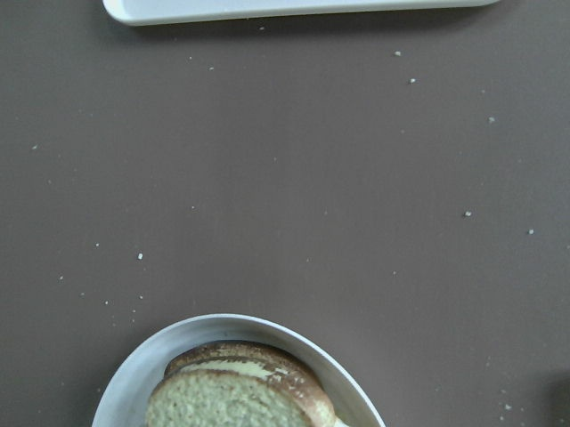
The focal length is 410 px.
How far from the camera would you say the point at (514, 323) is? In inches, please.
8.7 inches.
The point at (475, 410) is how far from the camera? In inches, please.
8.8 inches.
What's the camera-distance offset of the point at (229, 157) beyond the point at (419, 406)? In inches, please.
2.2 inches.
